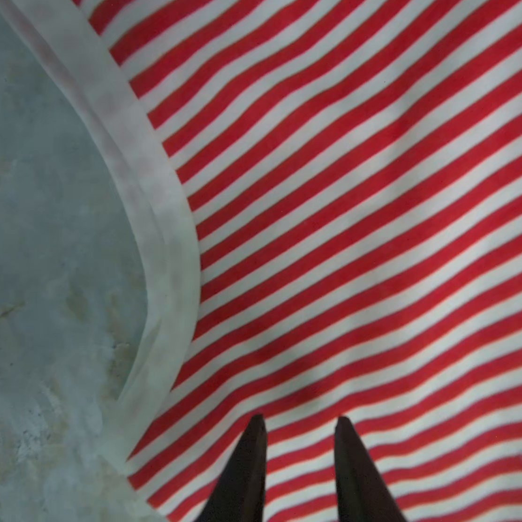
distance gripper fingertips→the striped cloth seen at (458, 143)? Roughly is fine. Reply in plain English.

Roughly 9 centimetres.

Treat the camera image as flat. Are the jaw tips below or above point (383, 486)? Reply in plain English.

In the camera image, the jaw tips are above point (383, 486).

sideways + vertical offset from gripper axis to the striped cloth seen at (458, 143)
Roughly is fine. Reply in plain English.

Move the gripper 5 centimetres right and 7 centimetres up.

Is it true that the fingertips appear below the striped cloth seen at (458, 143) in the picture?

Yes.

